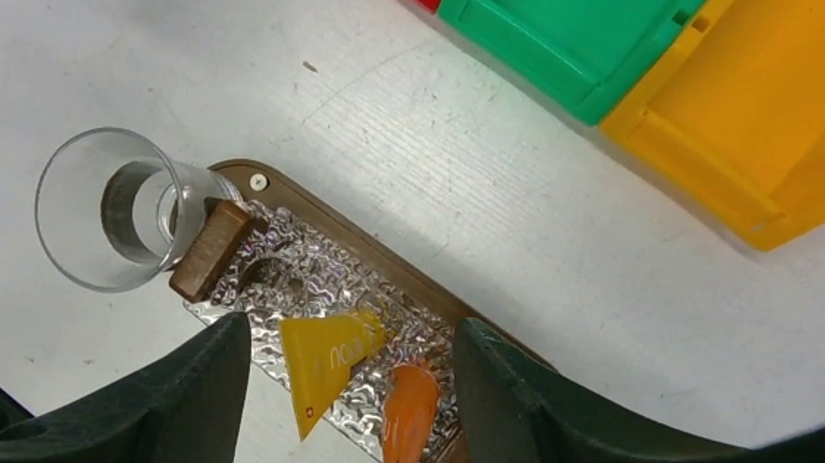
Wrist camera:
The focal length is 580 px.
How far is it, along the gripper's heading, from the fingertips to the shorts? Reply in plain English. I can't find the shorts in this picture.
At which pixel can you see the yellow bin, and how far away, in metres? (731, 127), 0.353 m
